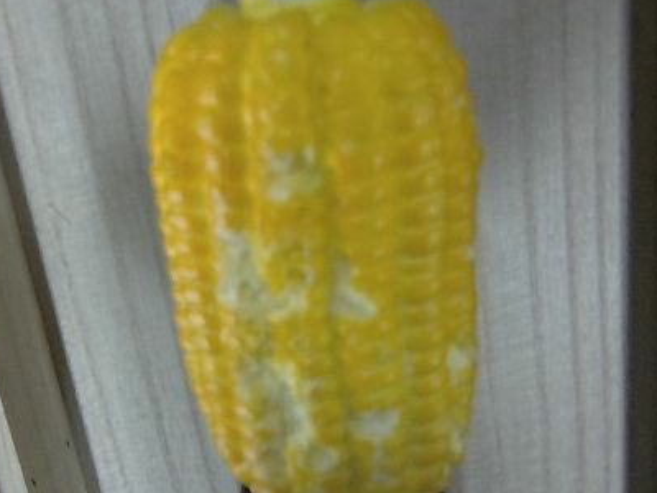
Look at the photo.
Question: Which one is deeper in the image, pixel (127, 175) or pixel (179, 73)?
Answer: pixel (127, 175)

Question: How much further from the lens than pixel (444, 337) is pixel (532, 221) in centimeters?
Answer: about 8.1 cm

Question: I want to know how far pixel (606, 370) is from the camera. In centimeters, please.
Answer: about 21.6 cm

